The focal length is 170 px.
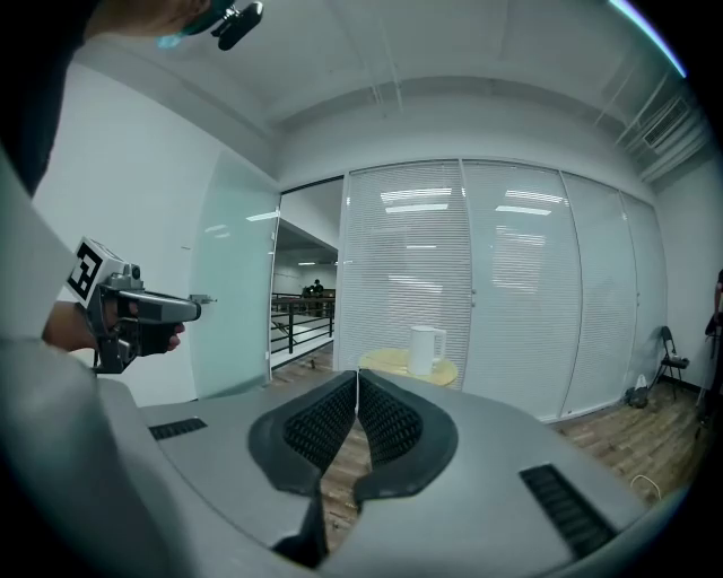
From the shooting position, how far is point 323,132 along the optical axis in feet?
6.013

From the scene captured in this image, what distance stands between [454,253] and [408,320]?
2.240ft

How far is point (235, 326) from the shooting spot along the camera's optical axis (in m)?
1.516

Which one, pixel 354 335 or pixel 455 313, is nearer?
pixel 455 313

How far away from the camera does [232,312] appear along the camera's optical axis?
1.479 metres

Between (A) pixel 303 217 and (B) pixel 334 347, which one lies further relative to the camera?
(A) pixel 303 217

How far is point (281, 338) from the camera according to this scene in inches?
100.86

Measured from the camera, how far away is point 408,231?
57.17 inches

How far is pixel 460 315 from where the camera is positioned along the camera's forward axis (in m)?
1.258

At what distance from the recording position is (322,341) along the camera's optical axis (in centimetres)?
343.2

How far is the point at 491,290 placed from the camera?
1.182 metres

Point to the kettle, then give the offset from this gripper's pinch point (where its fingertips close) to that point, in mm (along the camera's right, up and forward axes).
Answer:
(426, 349), offset (351, -289, 743)

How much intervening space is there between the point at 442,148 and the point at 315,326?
381.5 centimetres

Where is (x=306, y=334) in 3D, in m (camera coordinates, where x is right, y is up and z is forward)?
(-1.149, -1.025, 3.384)

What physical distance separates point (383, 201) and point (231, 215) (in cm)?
152.9

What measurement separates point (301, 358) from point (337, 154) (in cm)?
311.4

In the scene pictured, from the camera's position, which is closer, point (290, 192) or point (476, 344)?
point (476, 344)

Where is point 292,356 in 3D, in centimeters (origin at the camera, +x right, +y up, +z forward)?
(-115.3, -116.7, 258.3)
